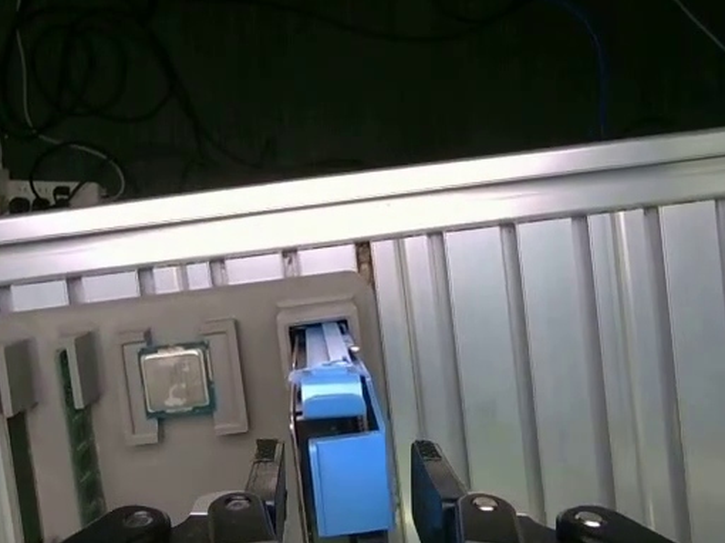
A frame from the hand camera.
Query: Which is further into the scene, the grey tray or the disk?
Result: the grey tray
Query: Give me the depth of the memory stick. Report lengths in mm.
Result: 284 mm
Query: need width of the processor chip
Report lengths in mm.
Result: 36 mm
